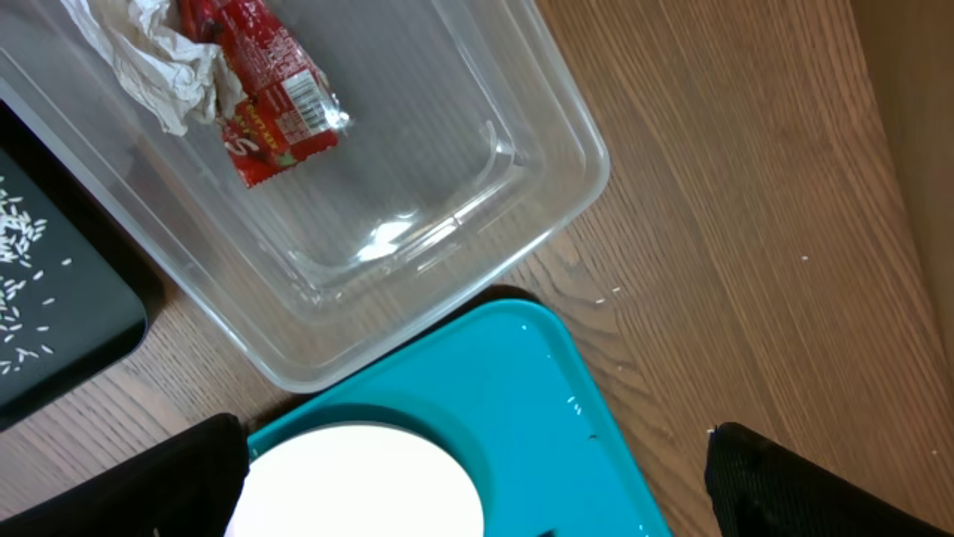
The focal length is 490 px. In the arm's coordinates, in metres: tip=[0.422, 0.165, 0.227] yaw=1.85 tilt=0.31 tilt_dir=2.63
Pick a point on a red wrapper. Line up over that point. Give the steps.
Red wrapper: pixel (286, 124)
Going straight down, the gripper lands at: (399, 238)
Gap right in the image: about -0.061 m
Gap up in the image: about 0.068 m
Image right, in the arm's axes = (cos(yaw), sin(yaw)) = (cos(1.85), sin(1.85)) = (-0.276, 0.961)
Image up, in the arm's axes = (-sin(yaw), cos(yaw)) = (-0.961, -0.276)
Move = gap right * image right + gap up * image up = -0.061 * (-0.276, 0.961) + 0.068 * (-0.961, -0.276) = (-0.049, -0.077) m
Target = tip + move = (0.422, 0.165) + (-0.049, -0.077) = (0.373, 0.088) m
Distance to move = sqrt((-0.049)^2 + (-0.077)^2) = 0.091 m
Lined up before the move (within 0.02 m)? 0.091 >= 0.02, so no
